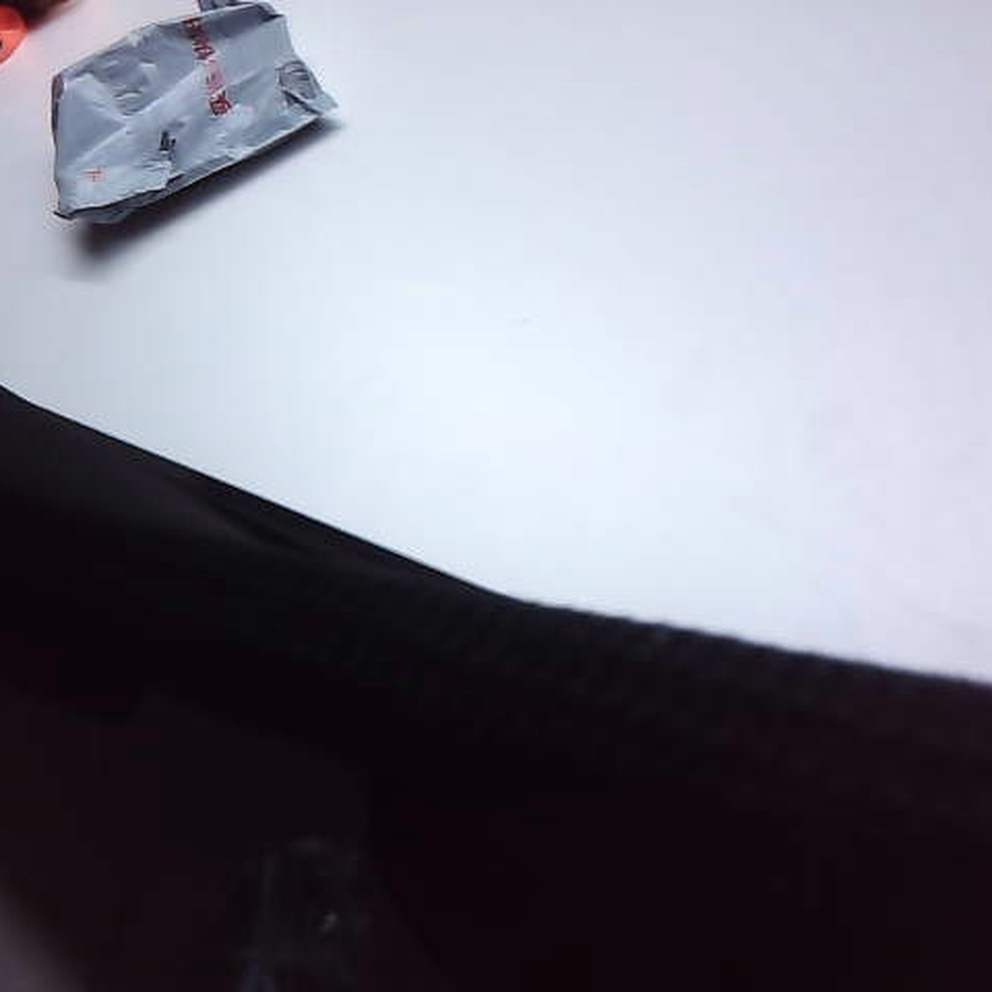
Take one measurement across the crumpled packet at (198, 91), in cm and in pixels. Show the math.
True size ≈ 20.3 cm
Edges: (55, 159), (292, 47)
Size in the image = √((292 − 55)² + (159 − 47)²) = 262 px
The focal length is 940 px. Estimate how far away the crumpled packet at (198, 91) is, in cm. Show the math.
Distance = focal length × true size / size in the image = 940 × 20.3 / 262 = 72.8 cm
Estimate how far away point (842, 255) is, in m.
0.398
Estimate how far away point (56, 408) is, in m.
0.604
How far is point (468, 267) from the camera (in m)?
0.504
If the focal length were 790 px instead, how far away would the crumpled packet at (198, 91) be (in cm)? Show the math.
Distance = focal length × true size / size in the image = 790 × 20.3 / 262 = 61.2 cm
